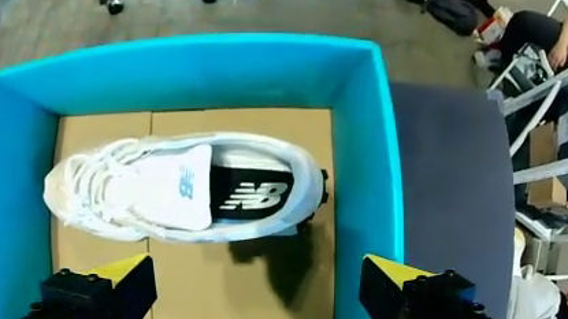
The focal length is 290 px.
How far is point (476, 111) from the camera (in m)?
0.348
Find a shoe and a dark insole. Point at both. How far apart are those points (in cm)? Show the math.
Shoe: at (207, 186), depth ≈ 20.4 cm
Dark insole: at (247, 195), depth ≈ 26.3 cm
Offset across the image ≈ 3.0 cm
Depth offset = 26.3 - 20.4 = 5.9 cm
Total distance = sqrt(offset across the image^2 + depth offset^2) = sqrt(3.0^2 + 5.9^2) = 6.6 cm
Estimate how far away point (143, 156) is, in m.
0.223
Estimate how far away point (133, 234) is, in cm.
24.0
